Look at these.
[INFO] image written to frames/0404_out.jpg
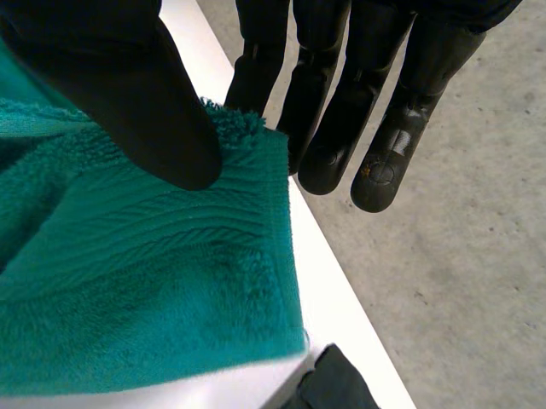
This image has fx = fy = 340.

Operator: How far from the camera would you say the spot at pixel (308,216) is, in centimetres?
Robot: 66.6 centimetres.
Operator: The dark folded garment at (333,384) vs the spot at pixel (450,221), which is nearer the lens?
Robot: The dark folded garment at (333,384).
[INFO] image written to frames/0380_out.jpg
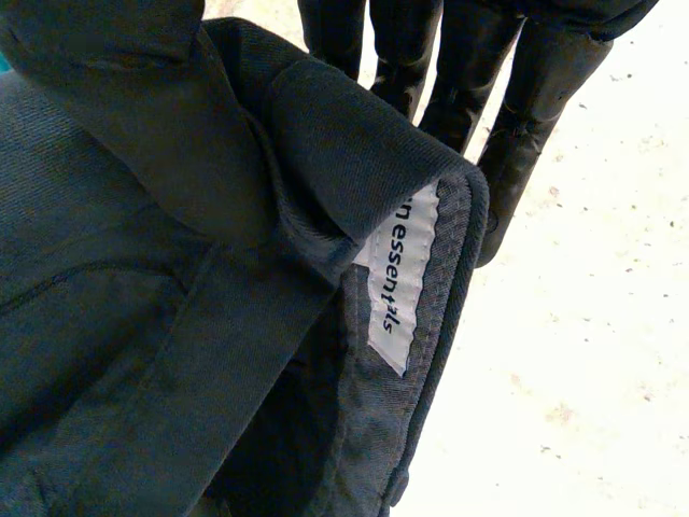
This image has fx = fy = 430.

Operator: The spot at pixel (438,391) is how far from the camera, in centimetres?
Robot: 64.8 centimetres.
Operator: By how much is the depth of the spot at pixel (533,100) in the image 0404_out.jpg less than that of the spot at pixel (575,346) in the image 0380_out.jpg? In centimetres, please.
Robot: 7.6 centimetres.
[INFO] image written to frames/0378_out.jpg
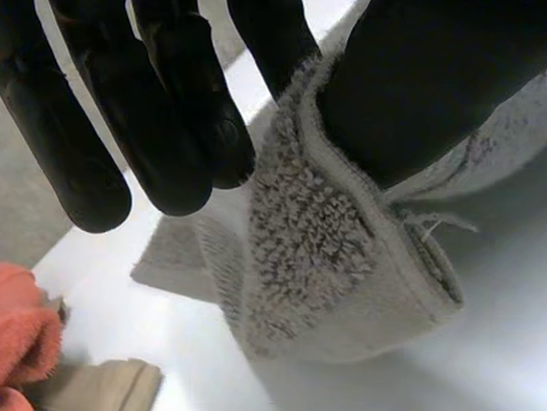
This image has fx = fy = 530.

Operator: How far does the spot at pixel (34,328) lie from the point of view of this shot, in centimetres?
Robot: 32.8 centimetres.
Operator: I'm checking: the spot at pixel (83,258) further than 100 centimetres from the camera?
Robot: No.
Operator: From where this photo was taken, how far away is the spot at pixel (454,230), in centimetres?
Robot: 25.9 centimetres.
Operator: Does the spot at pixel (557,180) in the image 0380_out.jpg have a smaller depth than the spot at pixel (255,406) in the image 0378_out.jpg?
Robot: No.
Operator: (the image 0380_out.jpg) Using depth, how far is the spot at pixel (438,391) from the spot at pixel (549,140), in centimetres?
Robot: 40.0 centimetres.
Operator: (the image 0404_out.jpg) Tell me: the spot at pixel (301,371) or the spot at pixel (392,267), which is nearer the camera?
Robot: The spot at pixel (301,371).
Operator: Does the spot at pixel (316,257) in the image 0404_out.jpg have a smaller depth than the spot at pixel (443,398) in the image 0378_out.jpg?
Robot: No.
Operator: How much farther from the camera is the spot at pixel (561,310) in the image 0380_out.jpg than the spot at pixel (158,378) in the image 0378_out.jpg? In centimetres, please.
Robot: 28.1 centimetres.
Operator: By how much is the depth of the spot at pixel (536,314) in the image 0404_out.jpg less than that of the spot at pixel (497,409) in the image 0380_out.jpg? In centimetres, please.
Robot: 9.9 centimetres.
